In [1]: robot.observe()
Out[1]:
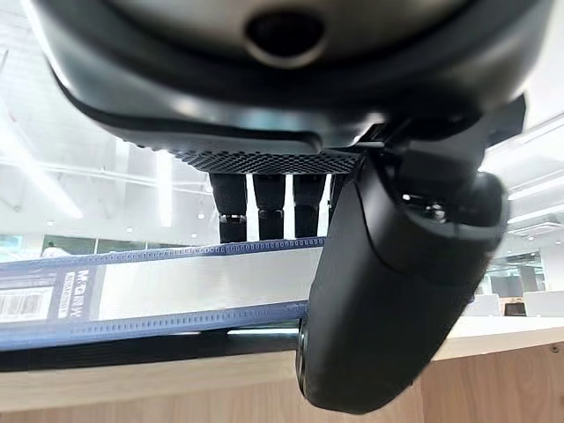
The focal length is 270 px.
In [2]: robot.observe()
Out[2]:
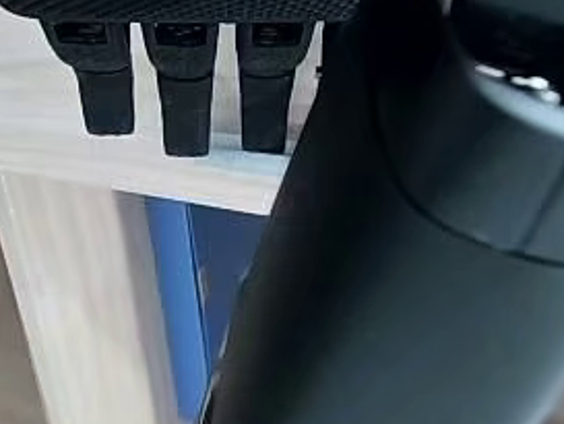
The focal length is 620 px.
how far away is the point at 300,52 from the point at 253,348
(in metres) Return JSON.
{"estimate_m": 0.087}

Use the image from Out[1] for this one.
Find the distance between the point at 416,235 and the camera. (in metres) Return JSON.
{"estimate_m": 0.046}

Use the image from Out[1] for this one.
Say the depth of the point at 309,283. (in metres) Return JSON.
{"estimate_m": 0.109}

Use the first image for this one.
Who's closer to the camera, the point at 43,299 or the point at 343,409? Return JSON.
{"estimate": "point at 343,409"}

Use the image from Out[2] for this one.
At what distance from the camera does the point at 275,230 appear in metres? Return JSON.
{"estimate_m": 0.068}

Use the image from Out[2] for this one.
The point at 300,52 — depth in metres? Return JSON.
{"estimate_m": 0.141}

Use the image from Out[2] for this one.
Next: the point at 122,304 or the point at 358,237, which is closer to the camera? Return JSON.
{"estimate": "point at 358,237"}

